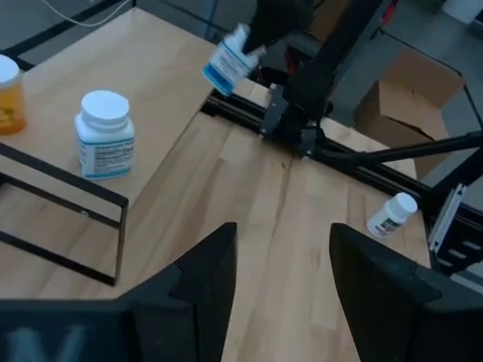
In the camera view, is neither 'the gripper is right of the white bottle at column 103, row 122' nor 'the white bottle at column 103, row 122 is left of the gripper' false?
Yes
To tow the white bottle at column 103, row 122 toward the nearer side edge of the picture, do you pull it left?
Yes
